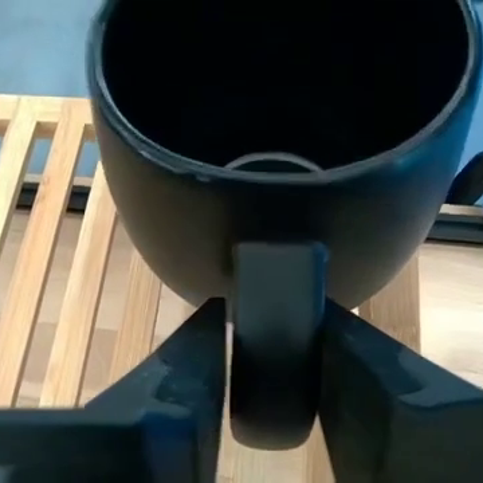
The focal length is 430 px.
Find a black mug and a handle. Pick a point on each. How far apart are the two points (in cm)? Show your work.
Black mug: at (282, 108), depth ≈ 14.8 cm
Handle: at (279, 290), depth ≈ 8.5 cm
Difference in the image plane ≈ 5.6 cm
Depth difference = 14.8 − 8.5 = 6.3 cm
Distance = √(difference in the image plane² + depth difference²) = √(5.6² + 6.3²) = 8.4 cm
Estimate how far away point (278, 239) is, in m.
0.089
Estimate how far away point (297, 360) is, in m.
0.084
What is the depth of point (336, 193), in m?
0.084
